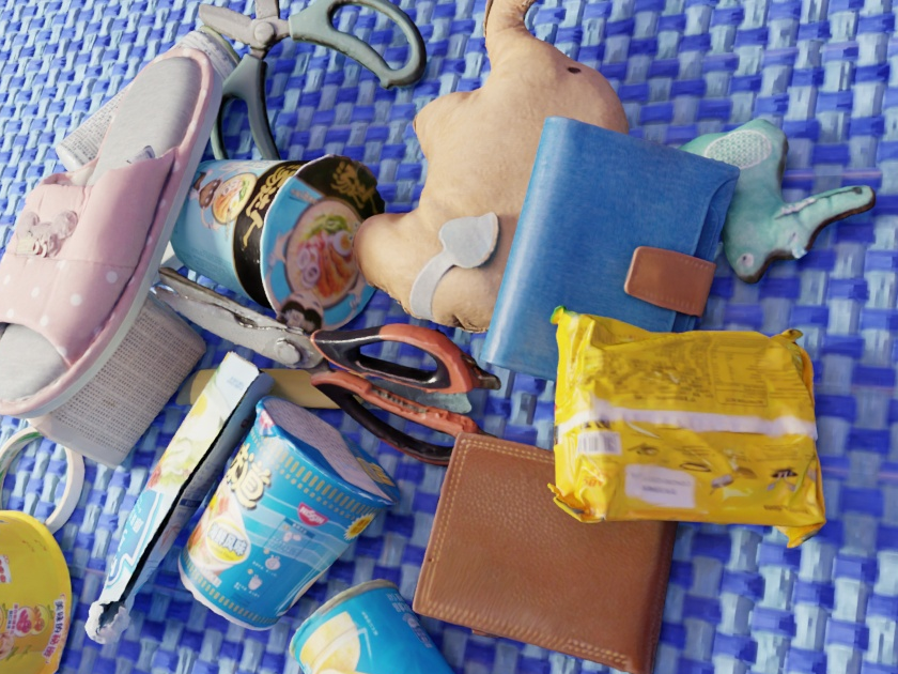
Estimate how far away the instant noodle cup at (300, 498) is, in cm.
56.9
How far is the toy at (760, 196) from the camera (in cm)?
51.9
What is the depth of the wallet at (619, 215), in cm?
51.0
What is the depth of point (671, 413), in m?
0.449
